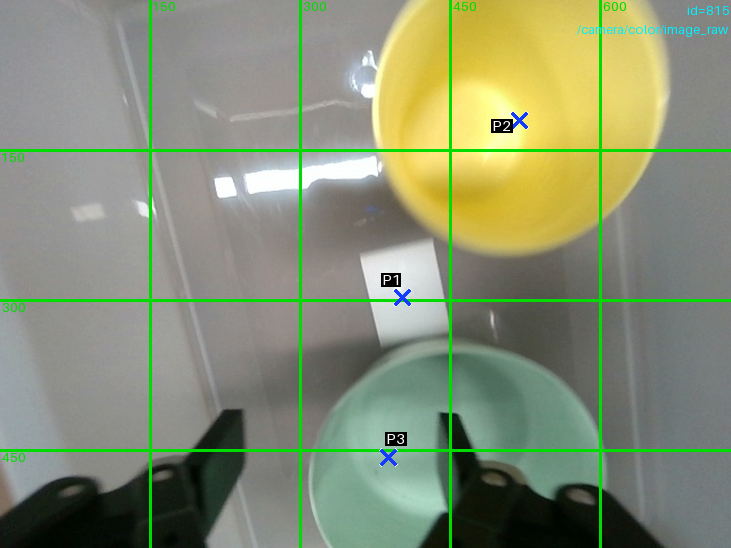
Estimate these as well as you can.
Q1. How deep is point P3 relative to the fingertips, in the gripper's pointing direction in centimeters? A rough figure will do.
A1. 6 centimetres

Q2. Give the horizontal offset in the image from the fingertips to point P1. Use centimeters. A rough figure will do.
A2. 3 centimetres to the right

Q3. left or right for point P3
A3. Right

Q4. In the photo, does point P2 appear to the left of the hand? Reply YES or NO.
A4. NO

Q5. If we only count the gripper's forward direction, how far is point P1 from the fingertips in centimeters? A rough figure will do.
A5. 6 centimetres

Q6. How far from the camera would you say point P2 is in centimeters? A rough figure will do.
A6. 19 centimetres

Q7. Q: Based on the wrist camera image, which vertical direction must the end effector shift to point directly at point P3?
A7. Down

